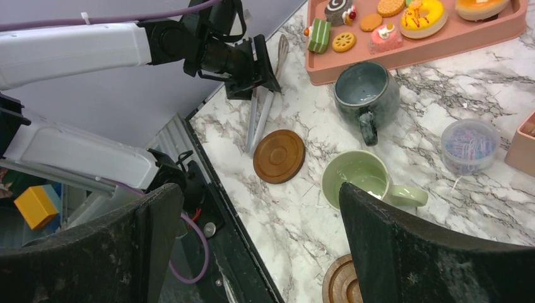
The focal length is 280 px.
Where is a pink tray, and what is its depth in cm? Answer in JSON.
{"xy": [463, 36], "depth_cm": 40.7}
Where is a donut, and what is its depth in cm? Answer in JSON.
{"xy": [424, 17], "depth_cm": 43.5}
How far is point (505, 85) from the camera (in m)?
0.38
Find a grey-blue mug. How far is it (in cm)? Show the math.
Pixel: (366, 86)
Opposite edges: (343, 71), (389, 122)
Span in pixels = sqrt((389 - 343)**2 + (122 - 71)**2) = 69 px
Actual span ~ 10.6 cm
Depth = focal length * actual span / span in pixels = 280 * 10.6 / 69 = 43.0 cm
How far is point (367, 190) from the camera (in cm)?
41.6
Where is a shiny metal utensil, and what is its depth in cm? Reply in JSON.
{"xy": [283, 41], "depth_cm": 66.4}
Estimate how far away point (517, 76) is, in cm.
37.8
